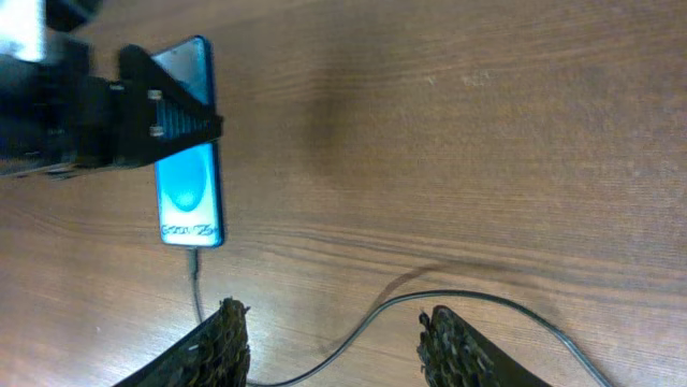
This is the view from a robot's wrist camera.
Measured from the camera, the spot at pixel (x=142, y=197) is 0.466 metres away.
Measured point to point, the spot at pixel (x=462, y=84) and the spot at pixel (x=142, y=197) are 0.419 metres apart.
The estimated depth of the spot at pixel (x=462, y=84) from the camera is 0.295 metres.
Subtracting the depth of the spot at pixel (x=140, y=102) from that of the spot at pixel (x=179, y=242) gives 0.092 metres.
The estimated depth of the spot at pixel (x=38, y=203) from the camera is 0.586 metres.
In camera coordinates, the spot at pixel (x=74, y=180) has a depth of 0.542 metres.
